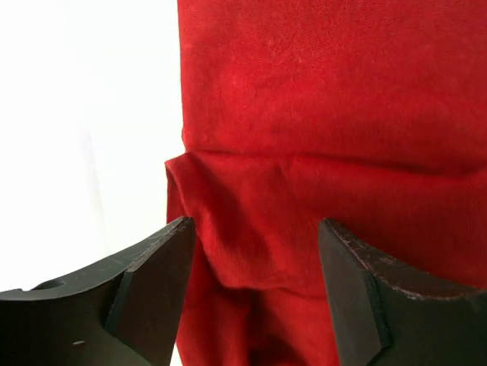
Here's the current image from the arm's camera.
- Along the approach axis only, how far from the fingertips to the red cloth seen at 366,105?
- About 2.7 centimeters.
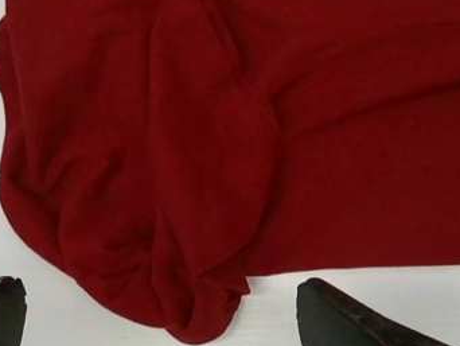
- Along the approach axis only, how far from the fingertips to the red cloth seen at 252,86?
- About 18.5 centimeters.
